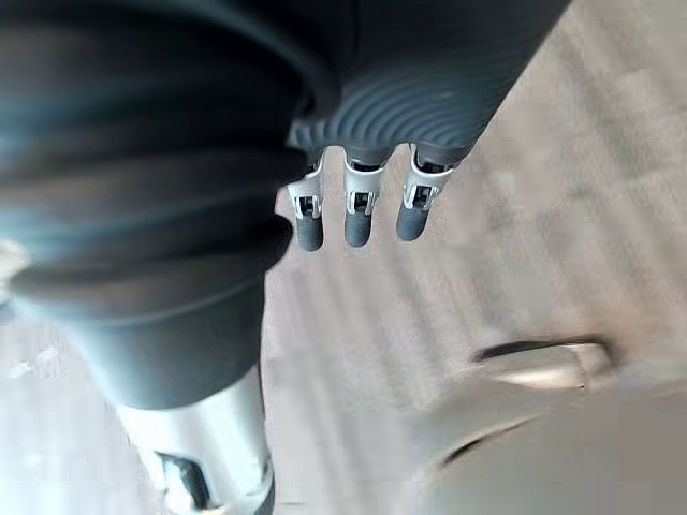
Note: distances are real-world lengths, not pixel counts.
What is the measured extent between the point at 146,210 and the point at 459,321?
1.958 ft

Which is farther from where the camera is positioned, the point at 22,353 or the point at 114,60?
the point at 22,353

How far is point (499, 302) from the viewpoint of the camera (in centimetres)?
55.6

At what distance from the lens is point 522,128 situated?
0.555 meters

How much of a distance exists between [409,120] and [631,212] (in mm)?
593

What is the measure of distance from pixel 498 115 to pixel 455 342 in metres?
0.406

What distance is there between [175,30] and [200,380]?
55 mm

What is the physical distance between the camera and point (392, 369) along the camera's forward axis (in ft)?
2.059

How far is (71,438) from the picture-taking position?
1056 mm

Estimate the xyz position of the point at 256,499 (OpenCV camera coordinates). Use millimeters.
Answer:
(-18, 52, 74)

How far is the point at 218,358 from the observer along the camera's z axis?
2.47 inches

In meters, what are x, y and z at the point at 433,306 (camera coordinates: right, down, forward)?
(0.178, 0.066, 0.602)

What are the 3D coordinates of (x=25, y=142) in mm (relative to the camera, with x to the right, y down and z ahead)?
(-39, -16, 40)

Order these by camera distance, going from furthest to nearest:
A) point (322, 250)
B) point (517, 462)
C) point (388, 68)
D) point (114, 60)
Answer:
point (322, 250) → point (517, 462) → point (388, 68) → point (114, 60)

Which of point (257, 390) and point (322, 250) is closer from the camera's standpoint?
point (257, 390)

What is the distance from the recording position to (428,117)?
8.1cm

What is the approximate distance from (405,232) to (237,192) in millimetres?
142

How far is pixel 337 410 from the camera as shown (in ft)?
2.211

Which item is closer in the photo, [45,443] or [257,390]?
[257,390]

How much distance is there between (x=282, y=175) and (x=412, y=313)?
58.7 cm

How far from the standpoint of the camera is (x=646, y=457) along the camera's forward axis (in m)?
0.132

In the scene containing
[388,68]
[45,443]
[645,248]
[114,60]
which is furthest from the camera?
[45,443]

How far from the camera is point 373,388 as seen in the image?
25.29 inches
